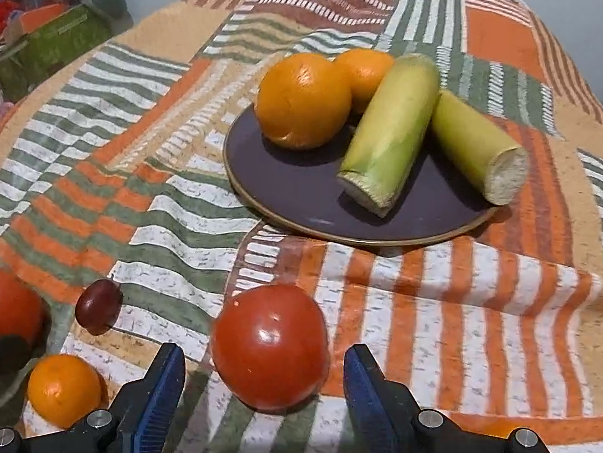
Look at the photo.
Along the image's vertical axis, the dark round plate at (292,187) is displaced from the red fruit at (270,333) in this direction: up.
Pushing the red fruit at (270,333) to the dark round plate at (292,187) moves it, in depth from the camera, farther
